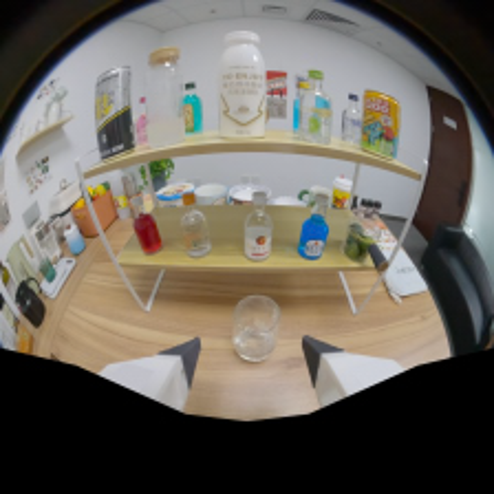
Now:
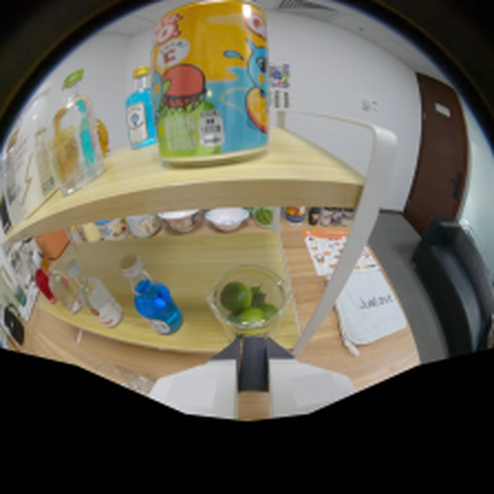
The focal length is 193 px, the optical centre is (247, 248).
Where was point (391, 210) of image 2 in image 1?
[402, 217]
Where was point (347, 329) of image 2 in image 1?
[391, 284]
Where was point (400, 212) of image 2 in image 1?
[410, 220]
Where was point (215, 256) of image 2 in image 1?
hidden
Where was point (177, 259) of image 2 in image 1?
[292, 219]
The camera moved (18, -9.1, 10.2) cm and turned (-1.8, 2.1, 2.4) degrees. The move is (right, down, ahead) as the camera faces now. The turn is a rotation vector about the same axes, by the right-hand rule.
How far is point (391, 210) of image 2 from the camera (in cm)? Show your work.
In image 1: (402, 217)
Lens distortion: too large to triangulate
Depth by eye: about 212.0 cm
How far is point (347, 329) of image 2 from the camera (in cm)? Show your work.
In image 1: (391, 284)
Lens distortion: too large to triangulate
Depth by eye: about 31.5 cm
